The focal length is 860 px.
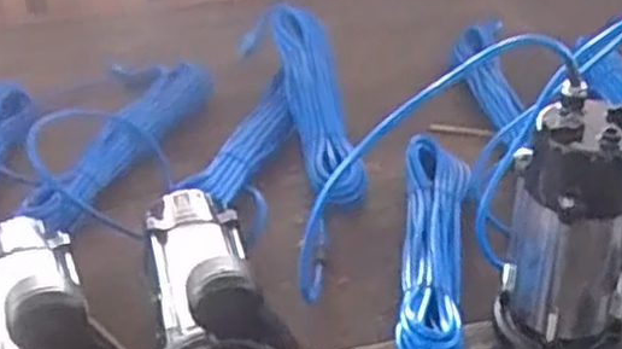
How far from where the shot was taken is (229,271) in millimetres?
644

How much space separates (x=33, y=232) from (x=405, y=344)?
356 mm

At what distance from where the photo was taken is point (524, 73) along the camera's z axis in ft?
3.615

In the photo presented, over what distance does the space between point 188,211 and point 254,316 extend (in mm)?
208

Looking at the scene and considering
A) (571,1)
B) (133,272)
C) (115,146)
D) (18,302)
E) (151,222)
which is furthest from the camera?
(571,1)

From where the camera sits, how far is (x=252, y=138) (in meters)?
1.003

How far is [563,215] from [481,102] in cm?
42.2

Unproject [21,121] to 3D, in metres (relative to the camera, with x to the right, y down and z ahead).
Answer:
(-0.343, -0.063, 1.045)

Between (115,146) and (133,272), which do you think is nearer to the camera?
(133,272)

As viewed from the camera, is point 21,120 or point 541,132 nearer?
point 541,132

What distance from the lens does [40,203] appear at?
0.885 meters

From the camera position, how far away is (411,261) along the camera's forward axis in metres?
0.822

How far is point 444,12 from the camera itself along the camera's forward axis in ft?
4.797

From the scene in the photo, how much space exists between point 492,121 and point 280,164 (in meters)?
0.296

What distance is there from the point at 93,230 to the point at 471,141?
462 mm

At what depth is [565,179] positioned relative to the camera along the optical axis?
66.2 centimetres

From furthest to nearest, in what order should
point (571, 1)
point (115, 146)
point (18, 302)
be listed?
point (571, 1) > point (115, 146) > point (18, 302)

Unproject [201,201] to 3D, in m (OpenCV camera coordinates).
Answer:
(-0.106, 0.026, 0.848)

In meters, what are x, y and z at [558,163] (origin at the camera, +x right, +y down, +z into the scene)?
(0.191, -0.008, 0.657)

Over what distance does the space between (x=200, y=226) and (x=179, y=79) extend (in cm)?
36.1

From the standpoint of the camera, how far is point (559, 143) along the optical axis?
648 millimetres

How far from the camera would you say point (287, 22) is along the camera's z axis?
1.237 meters
